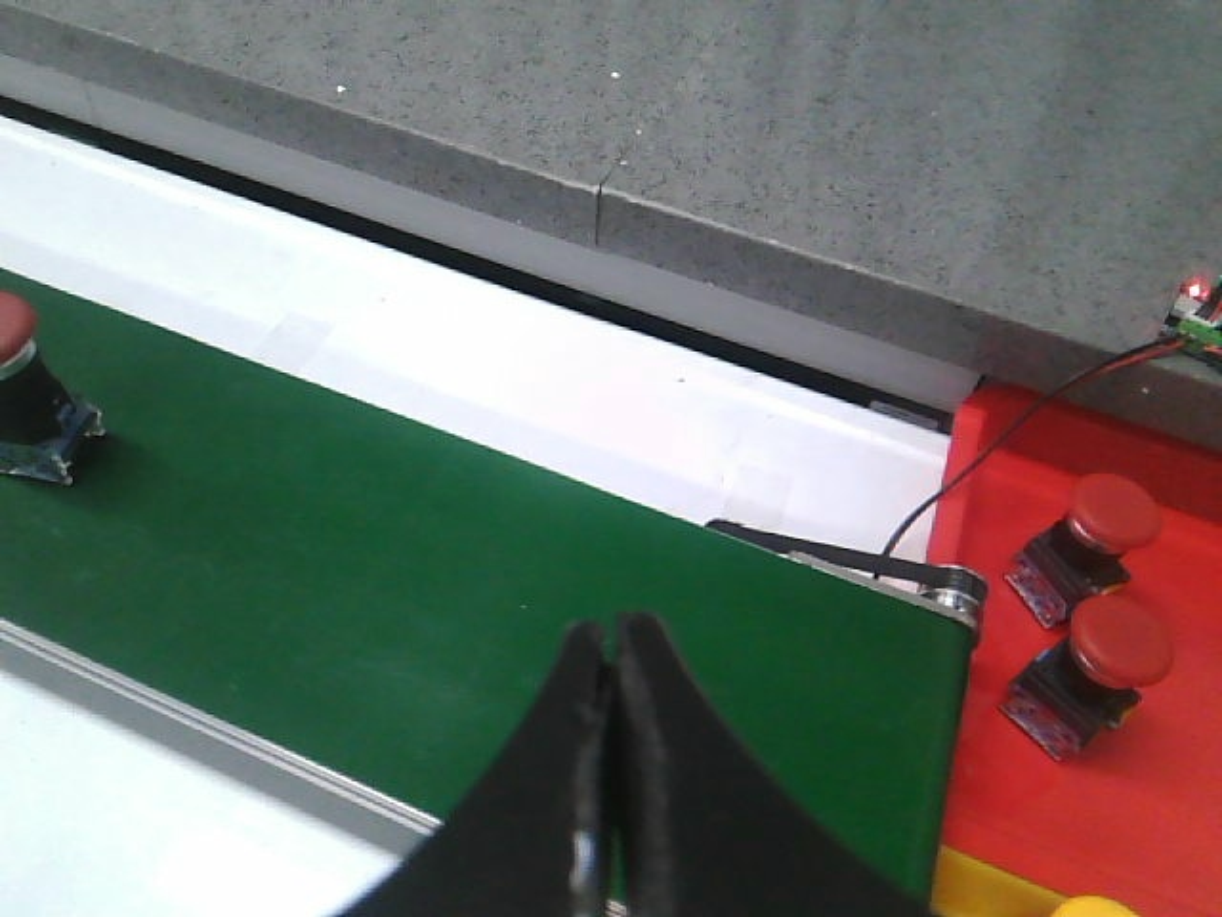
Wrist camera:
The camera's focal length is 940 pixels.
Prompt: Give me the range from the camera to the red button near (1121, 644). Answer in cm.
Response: That's 35.9cm.

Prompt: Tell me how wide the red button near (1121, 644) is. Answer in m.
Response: About 0.036m.

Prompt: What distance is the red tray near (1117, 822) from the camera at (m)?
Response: I'd estimate 0.391m.

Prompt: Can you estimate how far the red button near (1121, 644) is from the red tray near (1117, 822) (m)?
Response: Straight line: 0.088m.

